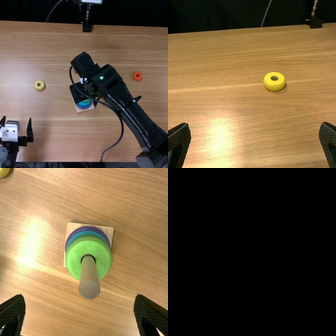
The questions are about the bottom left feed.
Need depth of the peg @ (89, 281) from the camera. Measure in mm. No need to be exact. 90 mm
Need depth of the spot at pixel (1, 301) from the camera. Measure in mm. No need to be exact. 297 mm
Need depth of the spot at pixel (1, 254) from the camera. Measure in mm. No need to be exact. 274 mm
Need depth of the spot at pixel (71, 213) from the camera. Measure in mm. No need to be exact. 255 mm
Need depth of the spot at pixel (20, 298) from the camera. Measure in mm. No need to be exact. 88 mm
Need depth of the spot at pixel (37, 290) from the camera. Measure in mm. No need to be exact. 289 mm
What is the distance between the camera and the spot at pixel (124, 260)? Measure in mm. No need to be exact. 273 mm
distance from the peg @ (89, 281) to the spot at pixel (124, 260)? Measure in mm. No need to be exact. 199 mm
